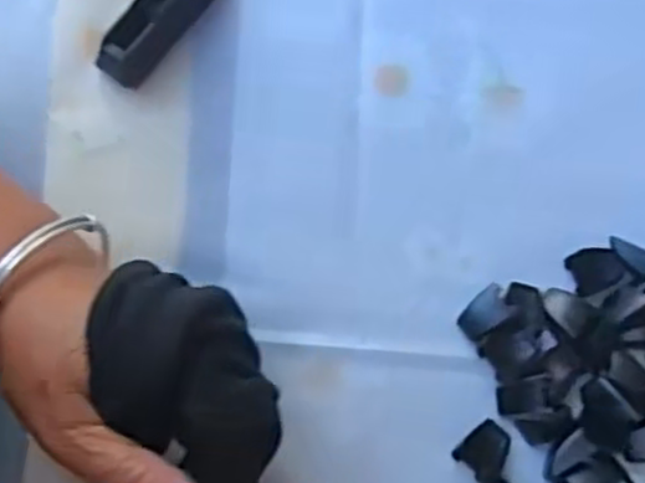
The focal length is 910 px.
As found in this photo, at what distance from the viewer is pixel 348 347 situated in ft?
1.258

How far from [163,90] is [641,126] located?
21.6cm

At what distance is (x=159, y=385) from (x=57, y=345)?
0.134ft

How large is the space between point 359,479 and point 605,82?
0.703 ft

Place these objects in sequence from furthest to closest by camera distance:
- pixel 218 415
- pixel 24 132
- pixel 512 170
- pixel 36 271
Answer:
pixel 24 132 → pixel 512 170 → pixel 36 271 → pixel 218 415

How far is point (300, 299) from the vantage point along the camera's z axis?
0.387 meters

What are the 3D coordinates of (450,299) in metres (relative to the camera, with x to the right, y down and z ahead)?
(0.055, 0.025, 0.395)

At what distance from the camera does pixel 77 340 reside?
306 millimetres

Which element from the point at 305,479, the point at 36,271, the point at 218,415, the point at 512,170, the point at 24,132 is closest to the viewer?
the point at 218,415

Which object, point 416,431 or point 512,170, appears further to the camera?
point 512,170

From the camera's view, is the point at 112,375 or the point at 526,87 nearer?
the point at 112,375

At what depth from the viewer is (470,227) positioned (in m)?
0.406

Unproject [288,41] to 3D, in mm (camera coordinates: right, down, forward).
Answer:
(-16, -91, 421)

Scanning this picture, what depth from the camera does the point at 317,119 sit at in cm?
41.3

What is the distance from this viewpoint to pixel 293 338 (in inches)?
14.99

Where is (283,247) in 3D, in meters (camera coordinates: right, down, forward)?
(-0.017, 0.003, 0.393)

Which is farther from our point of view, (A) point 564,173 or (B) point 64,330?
(A) point 564,173

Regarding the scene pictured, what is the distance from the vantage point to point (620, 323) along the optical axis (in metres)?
0.397

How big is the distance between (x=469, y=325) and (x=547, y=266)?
1.77 inches

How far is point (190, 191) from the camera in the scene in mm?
392

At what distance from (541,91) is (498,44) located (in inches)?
1.16

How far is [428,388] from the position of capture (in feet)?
1.251

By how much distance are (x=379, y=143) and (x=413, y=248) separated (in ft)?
0.169
